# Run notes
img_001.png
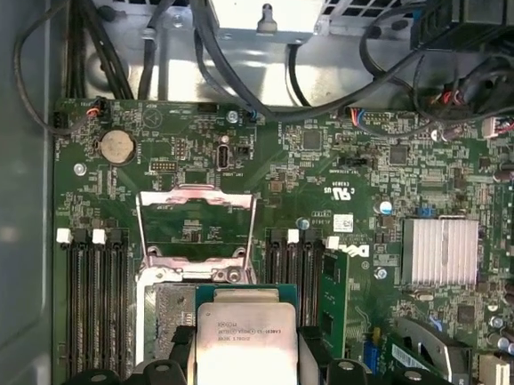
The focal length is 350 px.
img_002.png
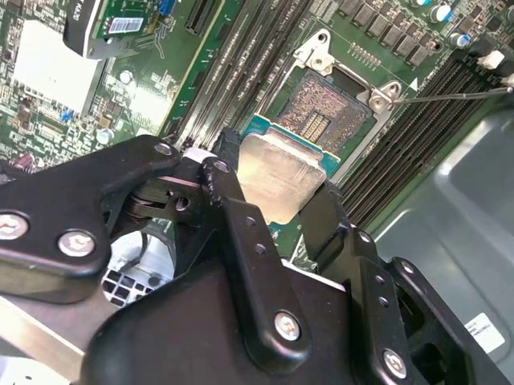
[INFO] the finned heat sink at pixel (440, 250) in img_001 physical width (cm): 4.8
